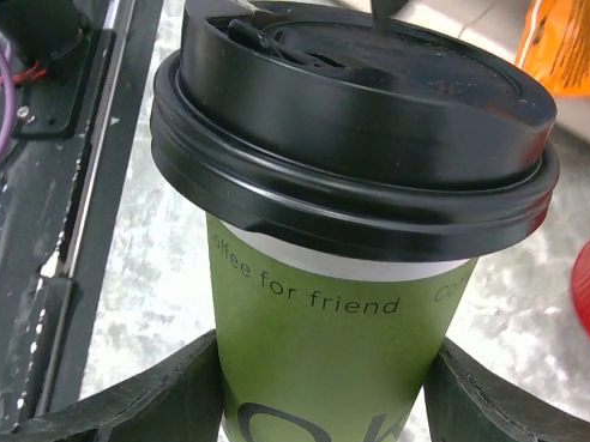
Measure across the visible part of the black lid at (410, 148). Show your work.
Physical size ~ 7.7 cm
Edge pixels: (155, 85), (553, 184)
Size in the image = sqrt((553 - 155)**2 + (184 - 85)**2) = 410 px
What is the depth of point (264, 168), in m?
0.074
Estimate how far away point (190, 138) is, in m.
0.079
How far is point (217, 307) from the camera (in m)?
0.116
